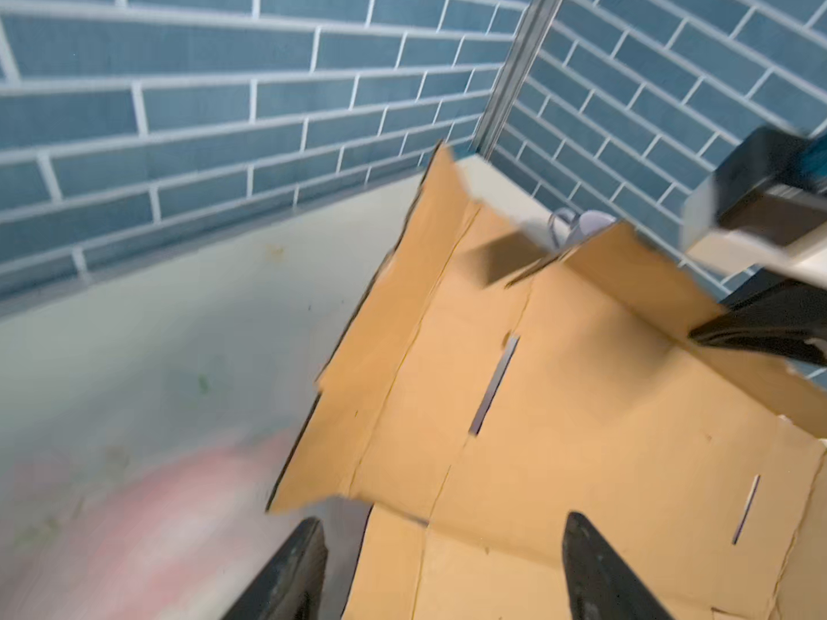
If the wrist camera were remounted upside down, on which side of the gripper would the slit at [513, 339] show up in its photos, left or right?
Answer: Left.
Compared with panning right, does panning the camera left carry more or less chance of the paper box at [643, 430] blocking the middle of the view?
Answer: Less.
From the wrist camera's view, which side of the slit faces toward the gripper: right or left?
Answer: Left.
